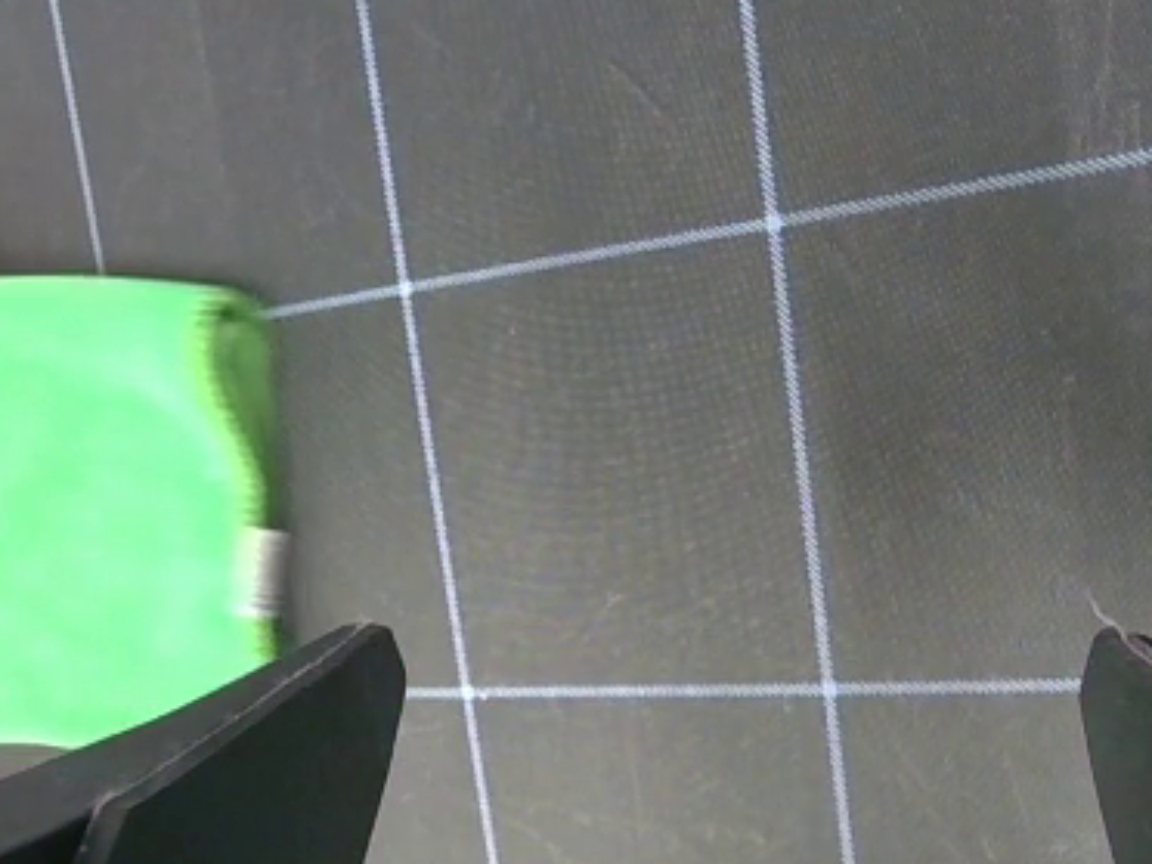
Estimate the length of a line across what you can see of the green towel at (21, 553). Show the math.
Actual size: about 14.9 cm
Opposite edges: (21, 280), (21, 741)
Apparent size = 741 - 280 = 461 px
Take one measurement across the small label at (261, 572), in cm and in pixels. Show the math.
Actual size: about 2.5 cm
Opposite edges: (259, 618), (264, 531)
Apparent size = sqrt((264 - 259)^2 + (618 - 531)^2) = 87 px
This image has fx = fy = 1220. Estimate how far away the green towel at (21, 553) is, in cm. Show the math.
Depth = focal length * actual size / apparent size = 1220 * 14.9 / 461 = 39.4 cm
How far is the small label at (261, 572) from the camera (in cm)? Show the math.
Depth = focal length * actual size / apparent size = 1220 * 2.5 / 87 = 35.1 cm
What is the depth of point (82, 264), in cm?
36.0
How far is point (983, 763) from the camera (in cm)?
27.6
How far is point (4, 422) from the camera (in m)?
0.369
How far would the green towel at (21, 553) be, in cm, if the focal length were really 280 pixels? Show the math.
Depth = focal length * actual size / apparent size = 280 * 14.9 / 461 = 9.0 cm
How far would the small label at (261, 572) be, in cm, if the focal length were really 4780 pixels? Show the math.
Depth = focal length * actual size / apparent size = 4780 * 2.5 / 87 = 137.4 cm
